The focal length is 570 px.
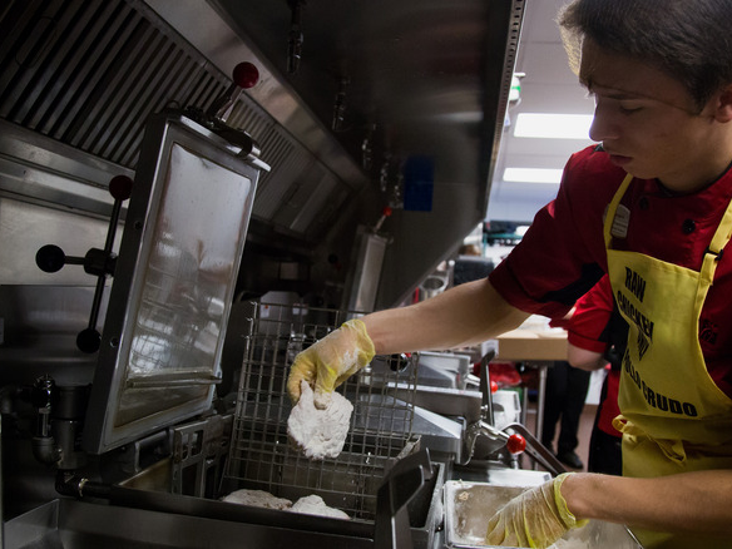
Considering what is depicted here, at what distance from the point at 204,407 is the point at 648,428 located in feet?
3.47

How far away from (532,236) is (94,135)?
114 centimetres

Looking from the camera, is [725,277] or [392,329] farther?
[392,329]

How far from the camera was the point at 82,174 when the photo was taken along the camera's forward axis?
1.58 metres

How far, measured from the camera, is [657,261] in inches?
40.7

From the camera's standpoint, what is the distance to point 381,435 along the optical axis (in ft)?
4.18

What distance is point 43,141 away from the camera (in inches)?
55.3

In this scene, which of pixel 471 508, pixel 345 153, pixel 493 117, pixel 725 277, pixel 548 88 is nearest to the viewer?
pixel 725 277

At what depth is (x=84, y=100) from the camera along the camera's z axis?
1400 mm

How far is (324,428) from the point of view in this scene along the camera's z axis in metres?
1.06

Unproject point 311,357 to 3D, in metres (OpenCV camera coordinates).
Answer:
(-0.11, 0.17, 1.19)

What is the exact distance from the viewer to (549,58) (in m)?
4.10

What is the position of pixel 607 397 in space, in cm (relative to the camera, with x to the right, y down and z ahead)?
(125, 64, 287)

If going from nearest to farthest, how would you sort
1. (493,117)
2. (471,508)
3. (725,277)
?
(725,277), (471,508), (493,117)

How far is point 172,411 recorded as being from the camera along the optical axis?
1346 millimetres

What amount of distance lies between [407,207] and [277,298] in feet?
3.51

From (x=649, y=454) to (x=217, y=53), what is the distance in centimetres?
146

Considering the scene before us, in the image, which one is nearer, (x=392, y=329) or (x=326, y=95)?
(x=392, y=329)

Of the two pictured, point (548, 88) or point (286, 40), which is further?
point (548, 88)

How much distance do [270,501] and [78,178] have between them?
3.31ft

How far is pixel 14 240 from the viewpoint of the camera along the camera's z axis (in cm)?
153

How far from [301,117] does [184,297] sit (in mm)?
1089

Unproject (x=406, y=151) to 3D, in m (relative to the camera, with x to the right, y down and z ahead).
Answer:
(0.20, -0.59, 2.72)
